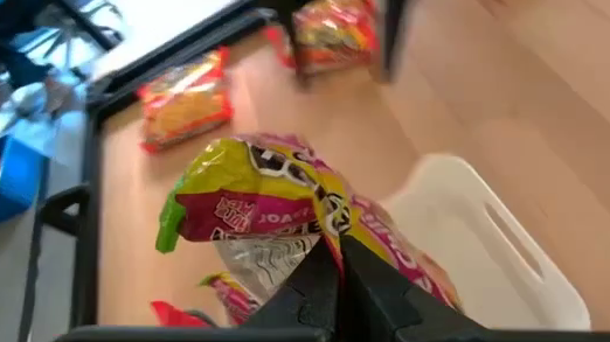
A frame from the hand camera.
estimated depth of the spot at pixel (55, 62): 268.1 cm
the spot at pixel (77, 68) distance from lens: 263.7 cm
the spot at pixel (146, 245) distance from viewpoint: 43.2 cm
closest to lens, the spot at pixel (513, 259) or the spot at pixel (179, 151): The spot at pixel (513, 259)
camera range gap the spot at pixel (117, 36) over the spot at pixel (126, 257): 201.6 cm
